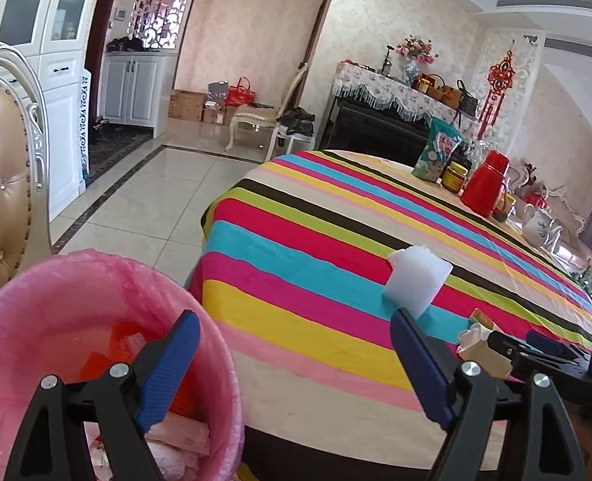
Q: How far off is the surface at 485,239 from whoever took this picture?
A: 25.5 in
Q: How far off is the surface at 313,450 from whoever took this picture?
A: 6.5 in
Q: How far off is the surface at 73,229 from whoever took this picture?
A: 49.7 in
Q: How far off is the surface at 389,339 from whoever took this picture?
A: 11.1 in
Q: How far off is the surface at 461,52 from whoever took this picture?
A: 85.3 in
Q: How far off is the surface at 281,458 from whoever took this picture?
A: 6.2 in
